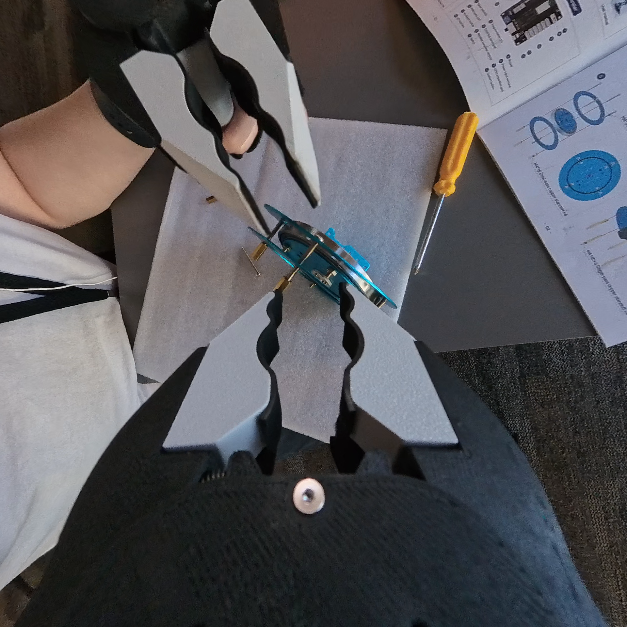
(1) From pixel (178, 397), how far is pixel (109, 432) (cm)? Number only.
Solution: 26.2
(2) Guess how far pixel (469, 87) is from the lens. [cm] Number only.
Solution: 22.6
(3) Please identify which of pixel (360, 1) and pixel (592, 445) is nearest the camera.
Solution: pixel (360, 1)
(4) please estimate depth for pixel (178, 397)
[cm] Number only.
Solution: 7.5
(5) depth check: pixel (109, 432) vs pixel (20, 72), which is farther
Solution: pixel (20, 72)
